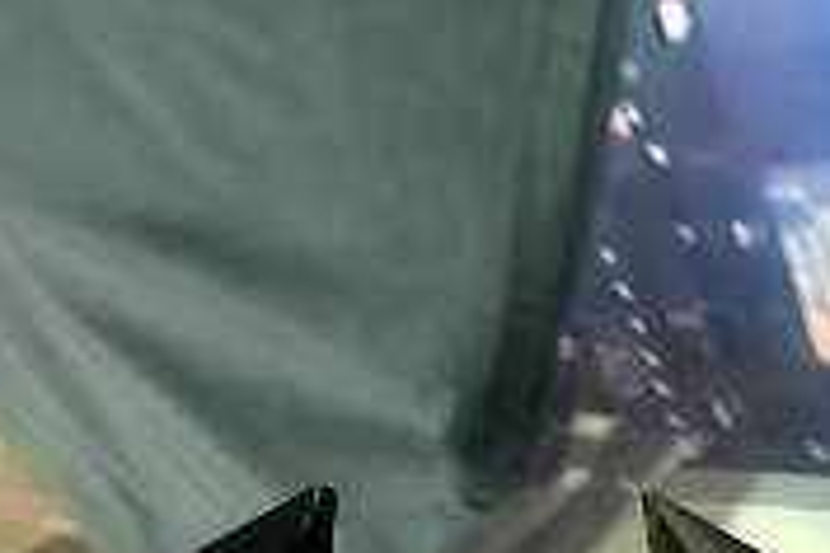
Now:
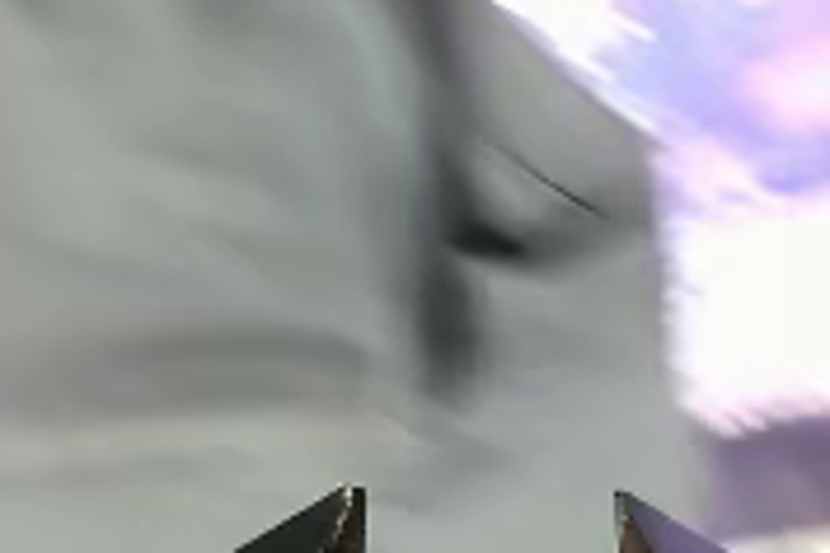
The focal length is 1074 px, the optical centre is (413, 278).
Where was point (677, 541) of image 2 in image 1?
on the gripper
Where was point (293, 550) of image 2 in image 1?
on the gripper
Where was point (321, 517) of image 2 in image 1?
on the gripper
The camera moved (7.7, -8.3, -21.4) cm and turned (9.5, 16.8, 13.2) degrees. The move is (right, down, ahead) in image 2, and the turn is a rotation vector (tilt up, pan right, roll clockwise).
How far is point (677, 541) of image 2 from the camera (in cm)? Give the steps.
In image 1: it moves with the camera, so can't triangulate
Estimated depth ~ 13.9 cm
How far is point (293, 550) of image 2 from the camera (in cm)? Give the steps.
In image 1: it moves with the camera, so can't triangulate
Estimated depth ~ 13.5 cm
